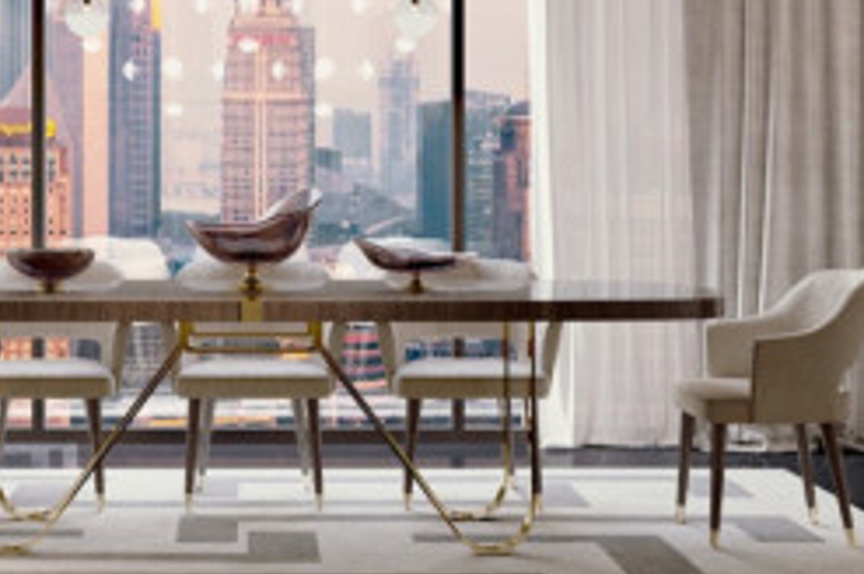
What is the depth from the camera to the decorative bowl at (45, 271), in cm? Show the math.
Edges: (6, 263), (96, 261)
True size parallel to the image plane: about 22.5 cm
Size in pixels = sqrt((96 - 6)^2 + (263 - 261)^2) = 90 px
Focal length: about 1570 px
Distance = focal length * true size / size in pixels = 1570 * 22.5 / 90 = 392.5 cm
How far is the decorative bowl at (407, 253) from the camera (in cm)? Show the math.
Edges: (360, 253), (461, 259)
True size parallel to the image plane: about 25.7 cm
Size in pixels = sqrt((461 - 360)^2 + (259 - 253)^2) = 101 px
Distance = focal length * true size / size in pixels = 1570 * 25.7 / 101 = 399.5 cm
